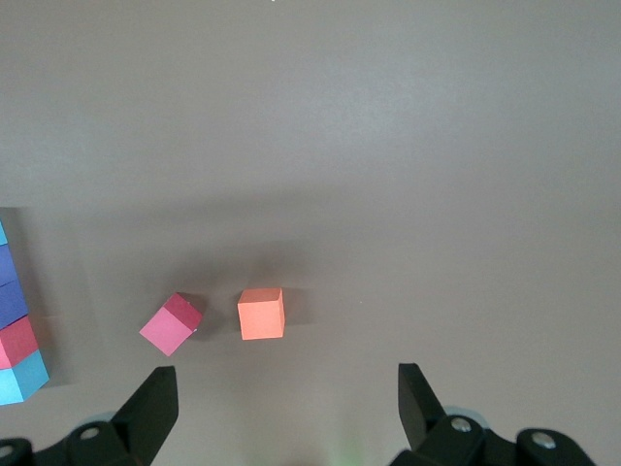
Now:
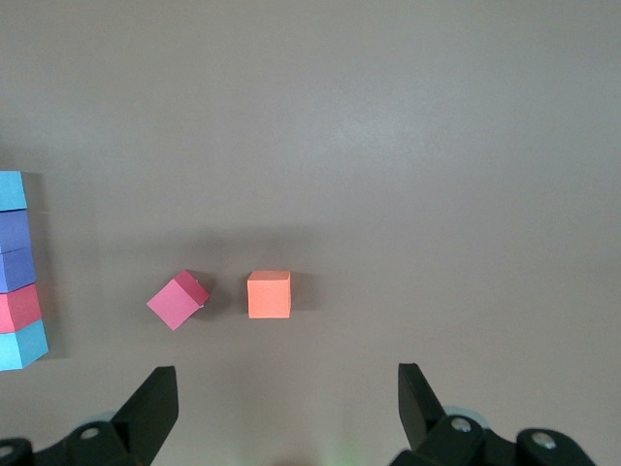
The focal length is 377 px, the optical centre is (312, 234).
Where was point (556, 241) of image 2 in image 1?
[554, 238]
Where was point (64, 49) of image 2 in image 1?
[24, 76]
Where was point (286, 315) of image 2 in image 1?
[279, 334]
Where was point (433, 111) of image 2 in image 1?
[419, 113]
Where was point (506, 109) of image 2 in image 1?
[497, 105]
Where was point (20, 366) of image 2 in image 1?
[21, 399]
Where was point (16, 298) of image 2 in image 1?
[10, 333]
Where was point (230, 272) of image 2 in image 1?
[221, 291]
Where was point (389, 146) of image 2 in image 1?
[375, 153]
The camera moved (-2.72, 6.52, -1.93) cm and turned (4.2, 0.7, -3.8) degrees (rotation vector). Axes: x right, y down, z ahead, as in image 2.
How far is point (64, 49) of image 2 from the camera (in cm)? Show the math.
Match in image 1: (24, 76)
Lens distortion: small
Corrected for the turn = (24, 76) rotated by (-4.2, -0.7, 3.8) degrees = (35, 88)
Parallax in y = 88 - 49 = 39 px
Pixels from centre = 88 - 234 = -146 px
Depth = (focal length × move down - pixels from centre × move ahead) / parallax = (377 × 6.52 - (-146) × (-1.93)) / 39 = (2458.04 - 281.78) / 39 = 2176.26 / 39 = 55.8 cm
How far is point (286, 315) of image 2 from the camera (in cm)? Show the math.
Match in image 1: (279, 334)
Lens distortion: small
Corrected for the turn = (279, 334) rotated by (-4.2, -0.7, 3.8) degrees = (266, 362)
Parallax in y = 362 - 315 = 47 px
Pixels from centre = 362 - 234 = 128 px
Depth = (focal length × move down - pixels from centre × move ahead) / parallax = (377 × 6.52 - 128 × (-1.93)) / 47 = (2458.04 - (-247.04)) / 47 = 2705.08 / 47 = 57.6 cm
